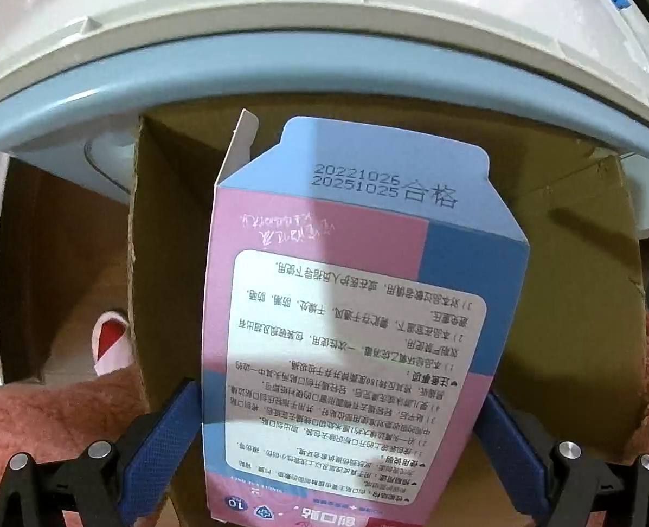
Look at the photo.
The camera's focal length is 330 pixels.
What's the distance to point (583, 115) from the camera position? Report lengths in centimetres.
~13.1 cm.
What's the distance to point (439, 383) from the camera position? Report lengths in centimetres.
~8.2 cm.
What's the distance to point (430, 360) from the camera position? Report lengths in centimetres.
~8.2 cm.
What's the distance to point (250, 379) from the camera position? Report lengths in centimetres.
~9.0 cm.
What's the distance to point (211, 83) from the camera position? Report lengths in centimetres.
~10.6 cm.
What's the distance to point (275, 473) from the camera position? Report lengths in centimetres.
~9.2 cm.
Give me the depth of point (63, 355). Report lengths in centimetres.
~38.3 cm.
